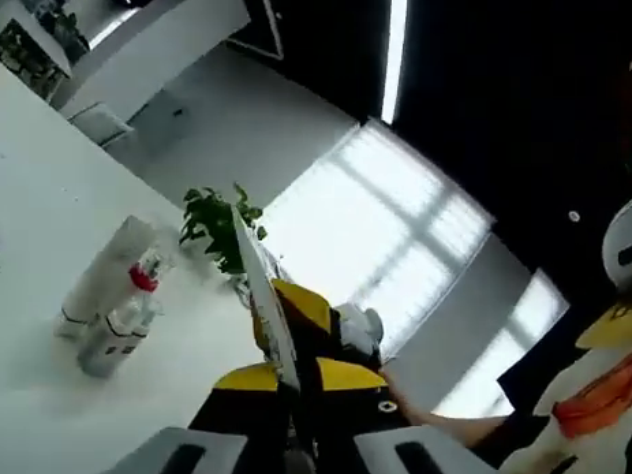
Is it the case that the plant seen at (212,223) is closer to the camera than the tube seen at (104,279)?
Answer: no
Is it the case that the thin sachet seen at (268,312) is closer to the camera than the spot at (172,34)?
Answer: yes
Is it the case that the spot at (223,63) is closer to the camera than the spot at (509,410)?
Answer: no
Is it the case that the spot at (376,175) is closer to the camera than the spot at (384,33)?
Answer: no
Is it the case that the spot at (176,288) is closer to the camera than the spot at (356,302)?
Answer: yes
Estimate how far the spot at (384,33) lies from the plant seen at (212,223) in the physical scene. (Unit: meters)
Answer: 2.34
